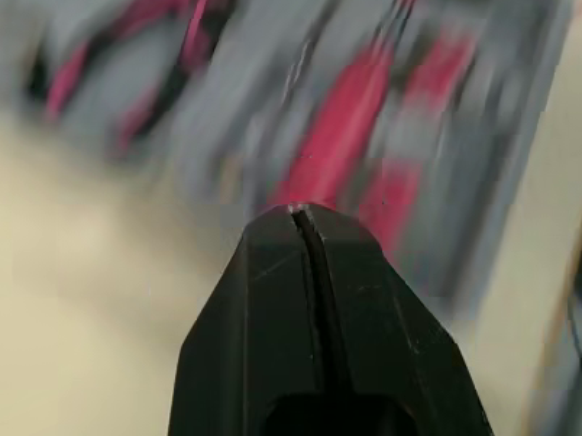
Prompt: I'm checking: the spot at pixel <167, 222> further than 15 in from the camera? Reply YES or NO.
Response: NO.

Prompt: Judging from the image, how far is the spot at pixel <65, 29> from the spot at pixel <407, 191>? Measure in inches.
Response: Looks like 6.5 in.

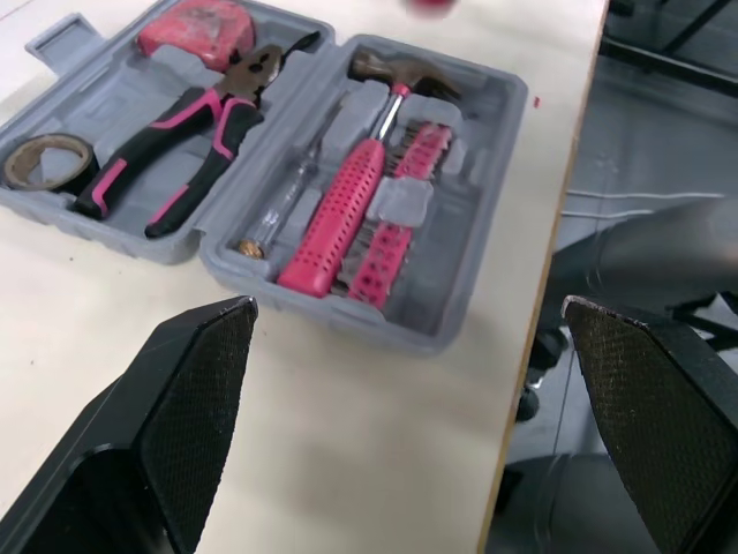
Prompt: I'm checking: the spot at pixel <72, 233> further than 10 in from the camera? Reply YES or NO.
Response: NO.

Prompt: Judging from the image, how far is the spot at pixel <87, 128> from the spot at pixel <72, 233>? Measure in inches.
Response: Looks like 2.8 in.

